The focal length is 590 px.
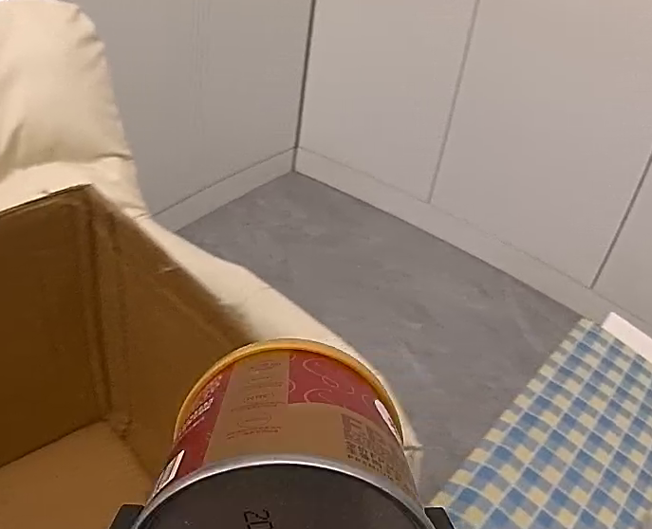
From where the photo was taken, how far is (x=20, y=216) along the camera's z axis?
304mm

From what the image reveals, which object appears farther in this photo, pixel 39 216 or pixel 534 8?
pixel 534 8

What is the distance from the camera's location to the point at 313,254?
1392 millimetres

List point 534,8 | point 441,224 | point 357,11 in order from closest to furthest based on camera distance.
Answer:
point 534,8, point 357,11, point 441,224

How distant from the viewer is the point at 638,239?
120.3cm

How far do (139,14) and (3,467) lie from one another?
899 millimetres

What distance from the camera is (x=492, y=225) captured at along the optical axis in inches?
56.17

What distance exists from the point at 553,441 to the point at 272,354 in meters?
0.398

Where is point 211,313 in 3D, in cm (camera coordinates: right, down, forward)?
(-5.4, 2.2, 27.0)

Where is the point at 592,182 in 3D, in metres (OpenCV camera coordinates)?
(0.600, -0.205, 1.219)

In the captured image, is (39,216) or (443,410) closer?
(39,216)

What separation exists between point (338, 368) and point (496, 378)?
110.3cm

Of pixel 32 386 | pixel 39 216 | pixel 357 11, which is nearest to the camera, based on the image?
pixel 39 216

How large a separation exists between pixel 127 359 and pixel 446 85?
1.157m

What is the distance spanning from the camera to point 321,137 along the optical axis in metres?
1.616

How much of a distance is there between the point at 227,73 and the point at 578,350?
40.68 inches

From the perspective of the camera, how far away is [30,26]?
1.493ft

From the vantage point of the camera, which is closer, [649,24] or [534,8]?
[649,24]

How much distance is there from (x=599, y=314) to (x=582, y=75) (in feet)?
1.898

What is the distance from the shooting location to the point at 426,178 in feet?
4.870

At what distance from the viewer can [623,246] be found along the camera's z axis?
1235mm

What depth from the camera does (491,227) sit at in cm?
143.3

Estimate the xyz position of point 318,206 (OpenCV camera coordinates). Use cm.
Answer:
(-1.9, -15.8, 157.4)
